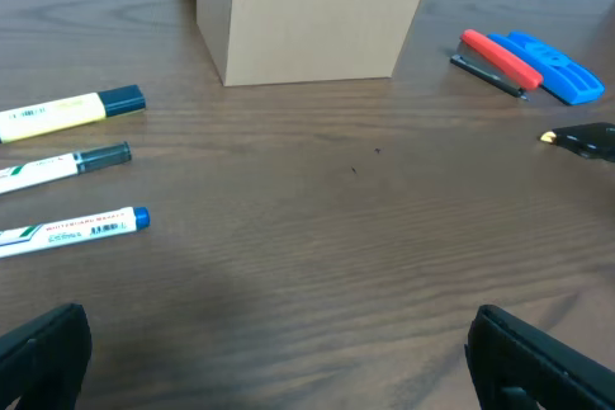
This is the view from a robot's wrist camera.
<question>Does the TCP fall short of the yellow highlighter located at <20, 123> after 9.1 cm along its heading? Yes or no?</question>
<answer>Yes</answer>
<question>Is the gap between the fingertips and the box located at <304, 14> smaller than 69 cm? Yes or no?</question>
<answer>Yes</answer>
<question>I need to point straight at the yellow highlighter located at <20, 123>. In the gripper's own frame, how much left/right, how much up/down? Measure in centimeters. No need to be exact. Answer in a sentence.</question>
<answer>Aligning the claw with the yellow highlighter located at <20, 123> in the gripper frame takes 19 cm to the left and 2 cm down.</answer>
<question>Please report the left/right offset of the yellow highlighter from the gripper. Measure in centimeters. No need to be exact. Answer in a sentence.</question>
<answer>Taken left-right from the claw, the yellow highlighter is located 19 cm to the left.</answer>
